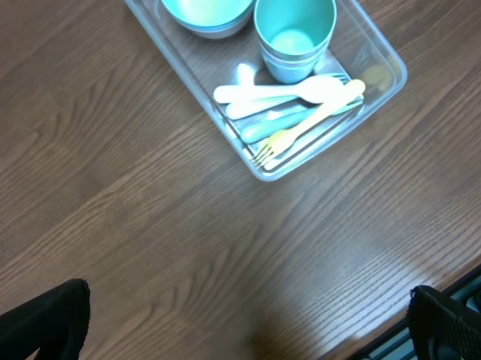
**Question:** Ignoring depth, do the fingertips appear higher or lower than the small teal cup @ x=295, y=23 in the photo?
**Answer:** In the photo, the fingertips appear lower than the small teal cup @ x=295, y=23.

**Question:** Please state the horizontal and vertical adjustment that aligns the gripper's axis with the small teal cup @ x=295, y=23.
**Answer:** Move 0.050m to the right and 0.071m up.

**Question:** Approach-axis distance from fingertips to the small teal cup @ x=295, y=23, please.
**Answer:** Around 0.342m to go.

